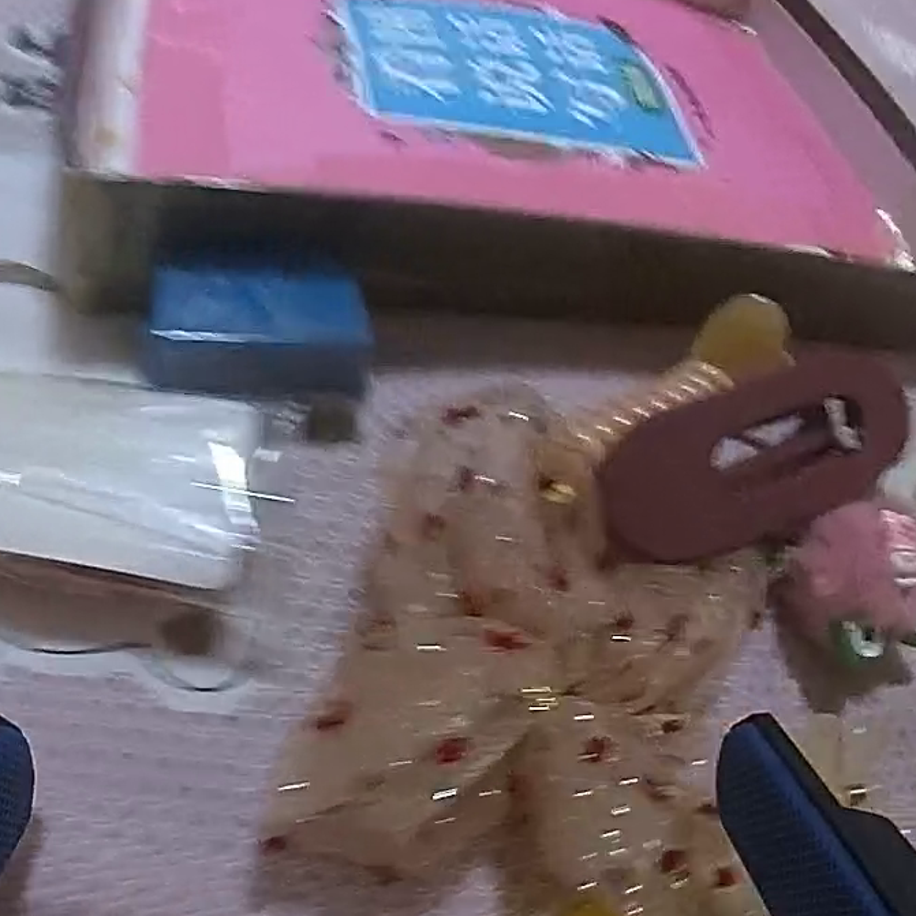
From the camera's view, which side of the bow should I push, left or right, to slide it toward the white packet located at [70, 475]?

Right

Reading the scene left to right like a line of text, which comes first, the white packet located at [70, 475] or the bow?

The white packet

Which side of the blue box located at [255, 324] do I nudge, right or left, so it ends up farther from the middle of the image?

Right

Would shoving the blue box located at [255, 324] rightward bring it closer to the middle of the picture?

Yes

